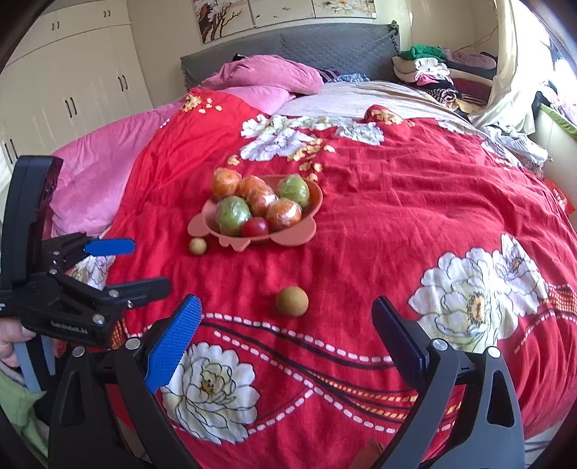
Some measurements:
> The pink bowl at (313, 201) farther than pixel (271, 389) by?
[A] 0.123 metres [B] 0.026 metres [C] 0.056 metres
[A] 0.123 metres
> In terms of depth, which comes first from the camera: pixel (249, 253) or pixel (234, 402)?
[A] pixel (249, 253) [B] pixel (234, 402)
[B] pixel (234, 402)
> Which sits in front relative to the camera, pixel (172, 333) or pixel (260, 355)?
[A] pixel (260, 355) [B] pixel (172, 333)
[B] pixel (172, 333)
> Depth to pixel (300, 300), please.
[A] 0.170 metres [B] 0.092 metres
[A] 0.170 metres
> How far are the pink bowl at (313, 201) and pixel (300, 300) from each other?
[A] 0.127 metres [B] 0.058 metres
[A] 0.127 metres
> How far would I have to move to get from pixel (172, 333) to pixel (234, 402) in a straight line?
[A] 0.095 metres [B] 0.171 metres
[A] 0.095 metres
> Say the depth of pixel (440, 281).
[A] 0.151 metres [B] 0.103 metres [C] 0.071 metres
[A] 0.151 metres
